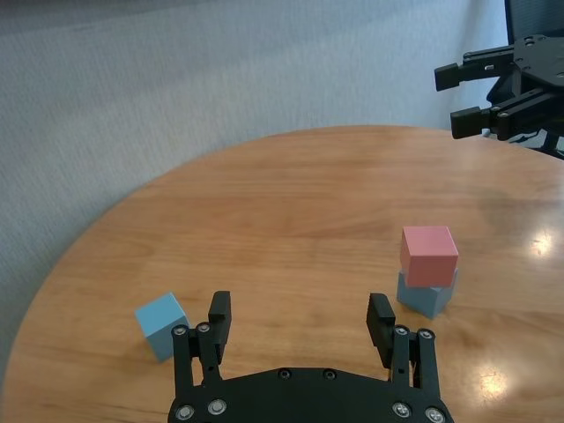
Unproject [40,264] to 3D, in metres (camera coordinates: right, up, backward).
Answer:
(-0.296, -0.062, -0.426)

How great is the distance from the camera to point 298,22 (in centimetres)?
64.6

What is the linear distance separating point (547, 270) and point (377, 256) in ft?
0.43

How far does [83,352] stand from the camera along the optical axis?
0.27 meters

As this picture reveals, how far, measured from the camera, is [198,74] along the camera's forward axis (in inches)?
20.45

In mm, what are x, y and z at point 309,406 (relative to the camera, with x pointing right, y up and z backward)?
(9, -57, -102)

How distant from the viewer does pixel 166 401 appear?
22.4 centimetres

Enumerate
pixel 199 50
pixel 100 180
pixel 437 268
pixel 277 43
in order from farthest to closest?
pixel 277 43 > pixel 199 50 > pixel 100 180 > pixel 437 268

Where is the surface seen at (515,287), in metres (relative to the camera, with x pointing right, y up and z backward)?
(0.183, -0.056, -0.263)

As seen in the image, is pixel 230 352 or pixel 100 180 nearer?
pixel 230 352

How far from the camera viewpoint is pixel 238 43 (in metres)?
0.56

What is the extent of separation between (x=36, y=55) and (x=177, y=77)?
0.17 meters

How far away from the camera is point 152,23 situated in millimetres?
448

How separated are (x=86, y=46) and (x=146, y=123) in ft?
0.38

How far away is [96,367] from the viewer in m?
0.25

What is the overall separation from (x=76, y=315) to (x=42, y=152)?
209 mm

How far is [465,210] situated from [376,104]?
69.5 centimetres

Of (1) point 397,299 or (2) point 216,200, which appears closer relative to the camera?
(1) point 397,299

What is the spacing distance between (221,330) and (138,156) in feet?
1.32

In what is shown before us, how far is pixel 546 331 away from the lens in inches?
9.05

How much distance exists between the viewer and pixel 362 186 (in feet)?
1.37

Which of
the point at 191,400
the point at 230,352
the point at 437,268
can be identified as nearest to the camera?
the point at 191,400

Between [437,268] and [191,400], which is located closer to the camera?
[191,400]
